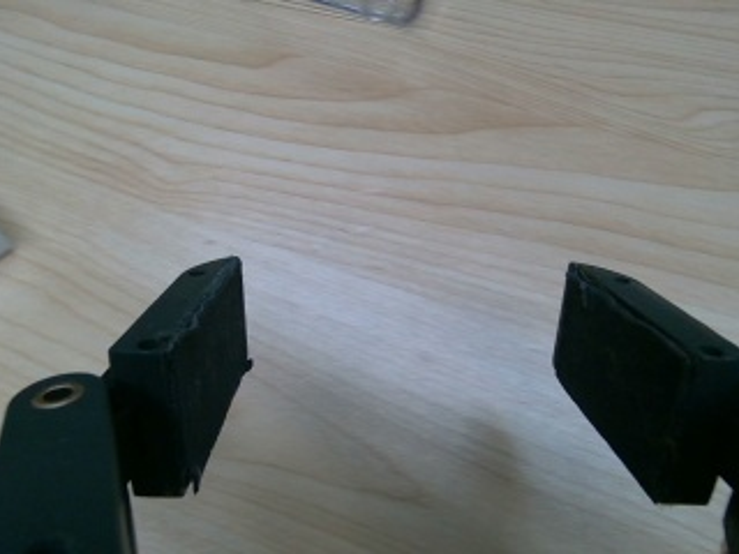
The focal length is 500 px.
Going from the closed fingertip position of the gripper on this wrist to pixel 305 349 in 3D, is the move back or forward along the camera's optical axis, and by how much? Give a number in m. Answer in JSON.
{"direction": "forward", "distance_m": 0.020}

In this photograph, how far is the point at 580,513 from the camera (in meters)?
0.113

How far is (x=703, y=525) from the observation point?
11.2 cm

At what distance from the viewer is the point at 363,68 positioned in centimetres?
19.2

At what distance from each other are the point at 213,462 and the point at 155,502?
1.5 centimetres

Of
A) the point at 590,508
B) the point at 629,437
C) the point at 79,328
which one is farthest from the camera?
the point at 79,328

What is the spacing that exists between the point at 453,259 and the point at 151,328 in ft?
0.311

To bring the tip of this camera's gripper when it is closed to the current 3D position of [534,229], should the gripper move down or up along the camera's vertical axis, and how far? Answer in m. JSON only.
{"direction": "up", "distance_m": 0.021}

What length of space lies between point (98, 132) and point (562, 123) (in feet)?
0.534

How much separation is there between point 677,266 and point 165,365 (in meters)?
0.143

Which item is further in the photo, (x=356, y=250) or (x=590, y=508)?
(x=356, y=250)

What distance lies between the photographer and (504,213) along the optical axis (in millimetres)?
156

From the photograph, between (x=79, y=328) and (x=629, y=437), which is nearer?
(x=629, y=437)

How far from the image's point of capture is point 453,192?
160 mm

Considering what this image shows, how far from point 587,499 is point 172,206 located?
14.0 cm

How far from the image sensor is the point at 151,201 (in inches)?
6.20

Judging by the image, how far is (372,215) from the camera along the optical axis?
0.509 ft

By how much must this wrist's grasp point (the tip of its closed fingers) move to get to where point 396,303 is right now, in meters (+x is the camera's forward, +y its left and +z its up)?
(0.027, -0.001, -0.001)

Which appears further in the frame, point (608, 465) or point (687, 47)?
point (687, 47)

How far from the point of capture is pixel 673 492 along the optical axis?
7.2 centimetres

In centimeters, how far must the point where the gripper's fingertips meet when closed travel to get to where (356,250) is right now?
4.0

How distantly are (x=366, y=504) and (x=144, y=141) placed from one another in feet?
0.451

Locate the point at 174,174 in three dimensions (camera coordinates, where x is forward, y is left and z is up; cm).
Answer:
(16.4, 6.4, 3.4)

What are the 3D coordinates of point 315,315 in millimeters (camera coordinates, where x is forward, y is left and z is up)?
(138, 15, -10)

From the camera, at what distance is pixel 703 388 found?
0.066m

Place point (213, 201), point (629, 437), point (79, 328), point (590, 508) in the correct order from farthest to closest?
point (213, 201) → point (79, 328) → point (590, 508) → point (629, 437)

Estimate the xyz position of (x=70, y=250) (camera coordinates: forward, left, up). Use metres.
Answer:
(0.148, 0.090, 0.008)
